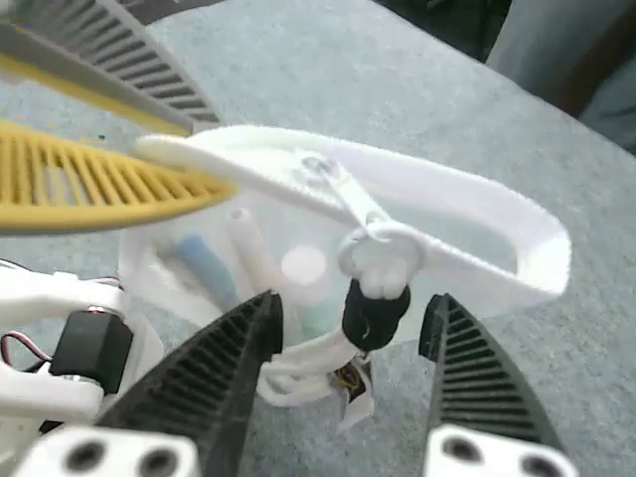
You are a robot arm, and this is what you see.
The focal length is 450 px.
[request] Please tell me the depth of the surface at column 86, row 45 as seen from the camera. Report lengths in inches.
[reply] about 4.4 inches
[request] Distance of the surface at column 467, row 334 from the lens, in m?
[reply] about 0.109 meters
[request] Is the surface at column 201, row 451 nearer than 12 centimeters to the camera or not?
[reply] yes
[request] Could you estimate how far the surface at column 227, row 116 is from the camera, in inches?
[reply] about 19.1 inches
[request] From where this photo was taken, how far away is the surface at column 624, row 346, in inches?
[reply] about 13.0 inches
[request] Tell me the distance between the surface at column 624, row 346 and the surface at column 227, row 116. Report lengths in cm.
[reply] about 41.2 centimeters
